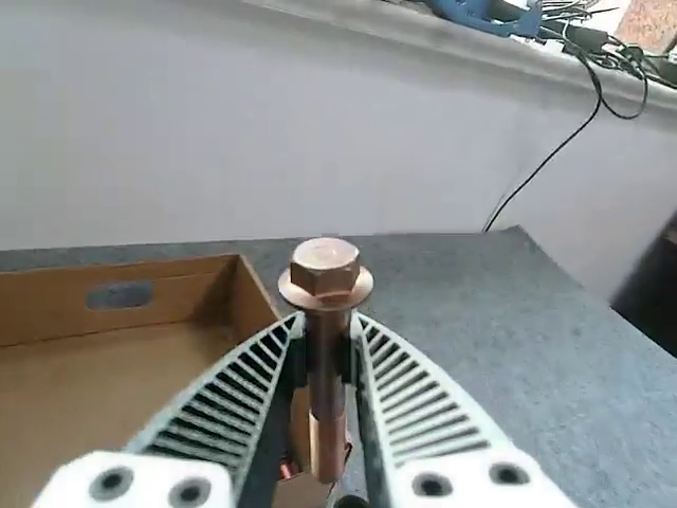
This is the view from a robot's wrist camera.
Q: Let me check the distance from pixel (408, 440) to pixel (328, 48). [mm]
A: Close to 414 mm.
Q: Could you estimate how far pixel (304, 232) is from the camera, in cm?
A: It's 55.9 cm away.
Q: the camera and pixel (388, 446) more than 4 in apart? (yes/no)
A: no
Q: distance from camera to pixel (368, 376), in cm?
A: Maybe 9.9 cm.
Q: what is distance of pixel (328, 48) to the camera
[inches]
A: 17.2 in from the camera.
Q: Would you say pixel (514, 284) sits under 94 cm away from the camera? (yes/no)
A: yes
